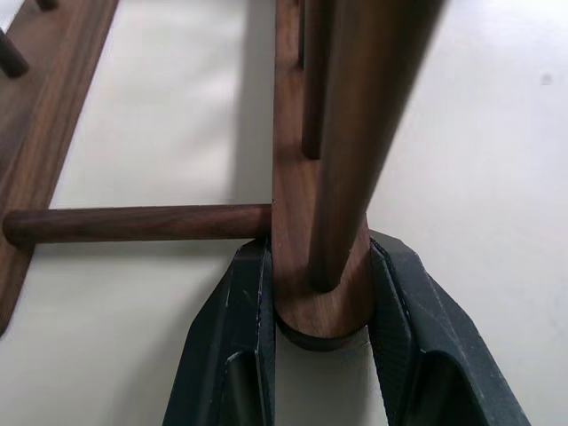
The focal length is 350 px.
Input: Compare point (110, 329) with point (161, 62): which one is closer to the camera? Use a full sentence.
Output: When point (110, 329) and point (161, 62) are compared by distance to the camera, the closer is point (110, 329).
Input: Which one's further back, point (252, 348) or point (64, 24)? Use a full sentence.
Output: Out of point (252, 348) and point (64, 24), the one further from the camera is point (64, 24).
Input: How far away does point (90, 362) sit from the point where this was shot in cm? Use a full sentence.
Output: The estimated depth of point (90, 362) from the camera is 9.3 cm.
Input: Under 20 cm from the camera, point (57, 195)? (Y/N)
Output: Y
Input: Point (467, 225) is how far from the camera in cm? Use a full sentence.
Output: Point (467, 225) is at a depth of 10.8 cm.
